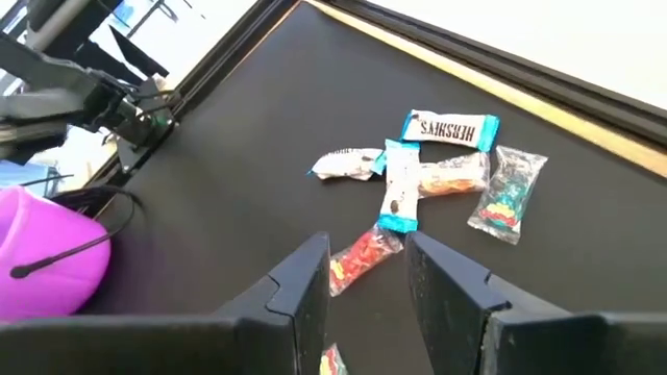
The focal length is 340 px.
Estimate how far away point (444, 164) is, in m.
0.302
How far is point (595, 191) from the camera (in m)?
0.247
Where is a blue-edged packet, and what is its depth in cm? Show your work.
Pixel: (469, 130)
Endpoints: (405, 121), (496, 134)
Apparent span = sqrt((496 - 405)^2 + (134 - 121)^2) = 92 px
Physical span ≈ 8.8 cm
Distance from the camera = focal length * physical span / apparent span = 340 * 8.8 / 92 = 32.5 cm
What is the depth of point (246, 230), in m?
0.397
